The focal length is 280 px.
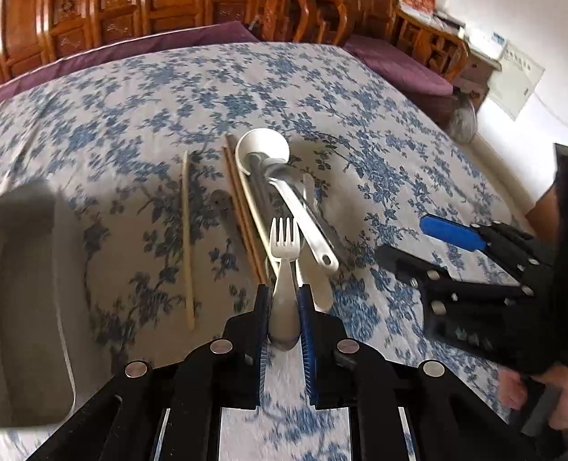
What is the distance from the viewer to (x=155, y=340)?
0.18 meters

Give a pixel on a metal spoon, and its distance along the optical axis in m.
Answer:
(308, 219), 0.226 m

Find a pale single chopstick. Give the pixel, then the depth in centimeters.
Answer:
[187,234], 23.1 centimeters

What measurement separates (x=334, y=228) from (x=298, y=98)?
9.53 inches

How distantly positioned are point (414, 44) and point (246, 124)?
1305 mm

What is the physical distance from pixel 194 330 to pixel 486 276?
31.2cm

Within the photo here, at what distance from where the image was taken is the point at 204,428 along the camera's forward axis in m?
0.05

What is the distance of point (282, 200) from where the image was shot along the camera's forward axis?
0.27 meters

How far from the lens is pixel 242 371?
2.91 inches

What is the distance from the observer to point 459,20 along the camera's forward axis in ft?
3.77

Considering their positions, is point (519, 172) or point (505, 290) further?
point (519, 172)

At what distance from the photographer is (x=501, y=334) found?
0.10 metres

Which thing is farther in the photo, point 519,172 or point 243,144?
point 519,172

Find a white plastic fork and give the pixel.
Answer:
(284, 242)

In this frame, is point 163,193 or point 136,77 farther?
point 136,77

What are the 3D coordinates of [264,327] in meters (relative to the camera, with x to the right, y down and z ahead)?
(-0.007, 0.034, 0.093)

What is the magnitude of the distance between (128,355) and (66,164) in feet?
0.80

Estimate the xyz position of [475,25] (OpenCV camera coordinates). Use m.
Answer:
(1.203, -1.275, 1.061)

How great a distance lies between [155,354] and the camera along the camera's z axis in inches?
6.80

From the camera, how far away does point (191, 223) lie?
0.24 m

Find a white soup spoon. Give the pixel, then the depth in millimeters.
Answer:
(265, 149), 292 millimeters
